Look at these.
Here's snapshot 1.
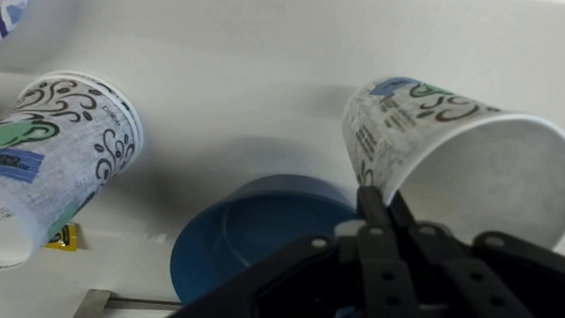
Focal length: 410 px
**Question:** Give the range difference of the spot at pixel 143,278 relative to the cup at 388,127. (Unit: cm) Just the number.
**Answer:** 26.5

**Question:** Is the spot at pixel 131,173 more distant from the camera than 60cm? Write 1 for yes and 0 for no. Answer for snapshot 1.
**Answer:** 0

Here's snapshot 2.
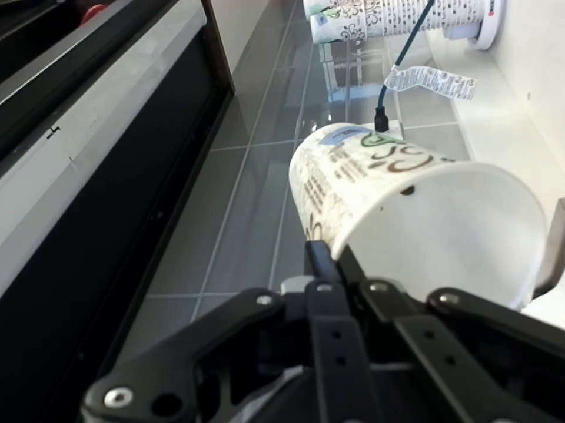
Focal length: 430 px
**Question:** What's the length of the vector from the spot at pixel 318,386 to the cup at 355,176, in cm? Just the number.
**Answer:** 10.4

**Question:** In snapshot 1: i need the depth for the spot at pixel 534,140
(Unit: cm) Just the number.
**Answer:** 17.1

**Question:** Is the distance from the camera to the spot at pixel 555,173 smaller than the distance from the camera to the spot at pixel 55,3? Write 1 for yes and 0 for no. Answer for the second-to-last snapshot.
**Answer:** 1

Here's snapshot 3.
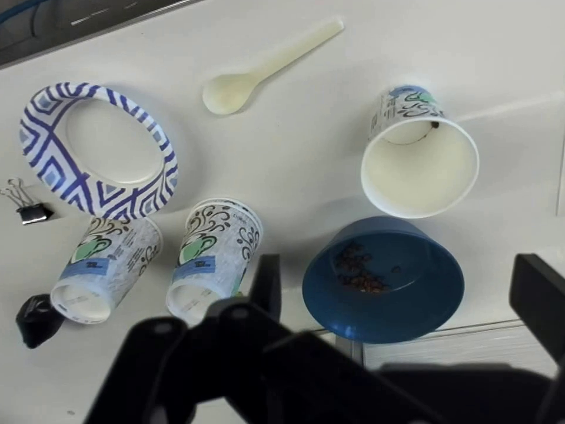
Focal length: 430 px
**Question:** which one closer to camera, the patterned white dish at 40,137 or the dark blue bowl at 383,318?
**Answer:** patterned white dish

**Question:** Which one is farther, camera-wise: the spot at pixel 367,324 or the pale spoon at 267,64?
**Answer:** spot at pixel 367,324

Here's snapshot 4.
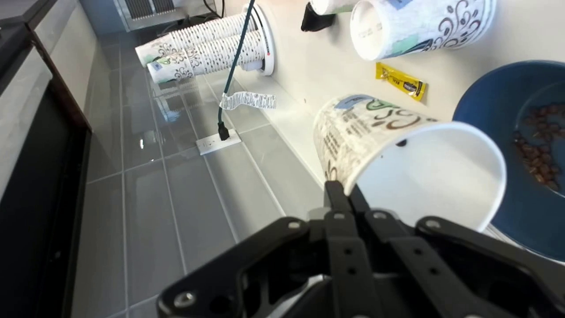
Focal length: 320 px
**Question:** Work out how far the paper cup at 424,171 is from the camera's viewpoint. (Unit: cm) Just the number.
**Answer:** 20.5

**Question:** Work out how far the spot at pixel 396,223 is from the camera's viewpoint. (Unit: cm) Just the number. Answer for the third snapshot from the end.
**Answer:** 22.8

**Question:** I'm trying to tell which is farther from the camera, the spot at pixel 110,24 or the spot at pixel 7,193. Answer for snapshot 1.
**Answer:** spot at pixel 110,24

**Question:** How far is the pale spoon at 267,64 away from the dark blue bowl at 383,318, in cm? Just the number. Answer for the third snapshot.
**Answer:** 34.5

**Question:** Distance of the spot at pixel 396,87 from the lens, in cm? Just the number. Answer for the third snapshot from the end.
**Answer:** 92.6

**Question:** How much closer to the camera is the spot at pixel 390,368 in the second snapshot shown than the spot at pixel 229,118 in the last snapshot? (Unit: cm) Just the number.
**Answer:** 102.8

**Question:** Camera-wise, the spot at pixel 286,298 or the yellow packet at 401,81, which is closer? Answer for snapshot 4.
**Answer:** spot at pixel 286,298

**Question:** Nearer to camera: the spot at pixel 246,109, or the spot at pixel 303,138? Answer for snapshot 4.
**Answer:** spot at pixel 303,138

